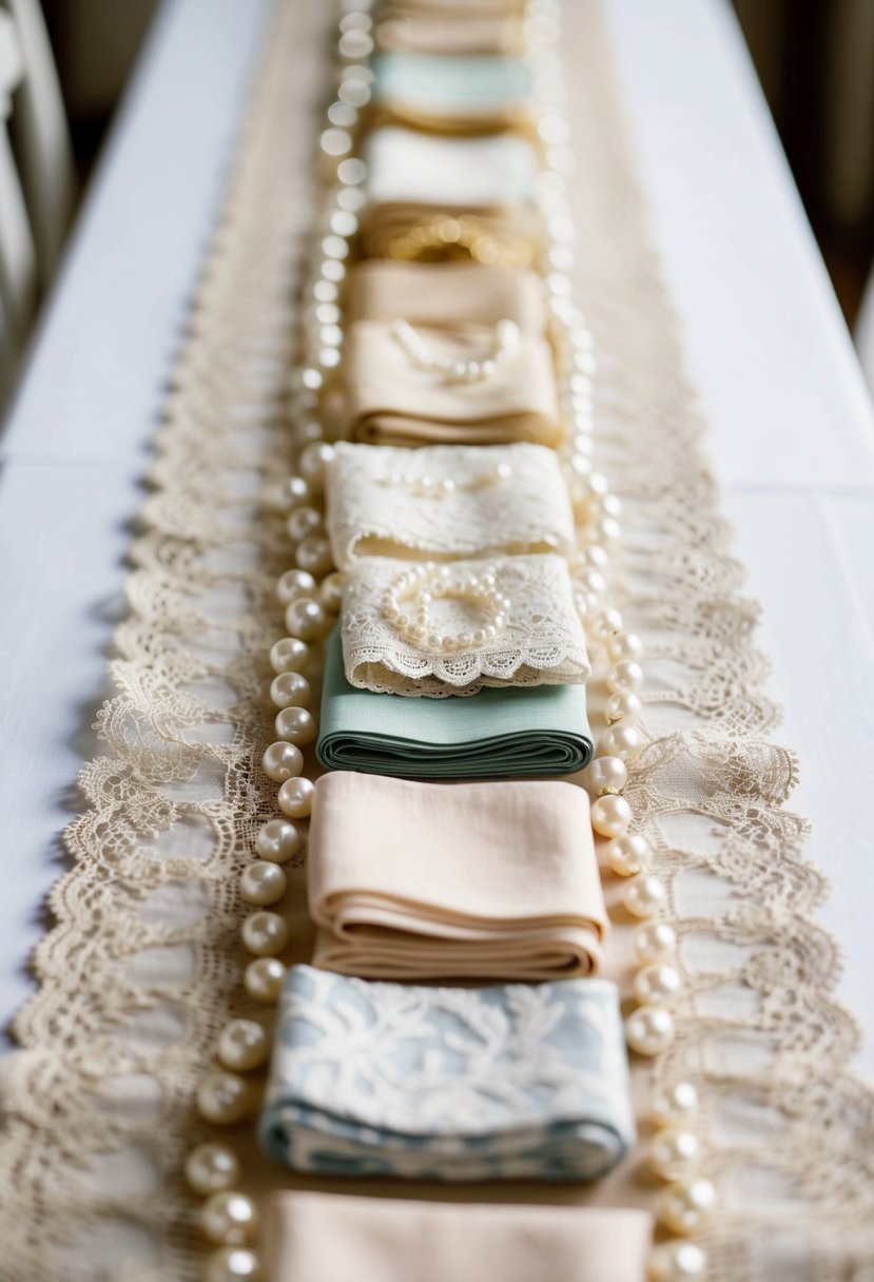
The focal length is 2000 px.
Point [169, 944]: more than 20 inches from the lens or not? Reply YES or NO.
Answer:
YES.
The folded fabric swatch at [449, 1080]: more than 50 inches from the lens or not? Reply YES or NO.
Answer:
NO.
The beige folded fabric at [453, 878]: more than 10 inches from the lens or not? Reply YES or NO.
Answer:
YES.
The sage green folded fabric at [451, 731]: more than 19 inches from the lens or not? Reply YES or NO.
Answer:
YES.
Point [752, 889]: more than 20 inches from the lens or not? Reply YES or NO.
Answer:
YES.
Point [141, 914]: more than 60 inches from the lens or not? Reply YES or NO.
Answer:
NO.
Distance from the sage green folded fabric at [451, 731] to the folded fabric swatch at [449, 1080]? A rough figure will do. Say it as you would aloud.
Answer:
Seven inches.
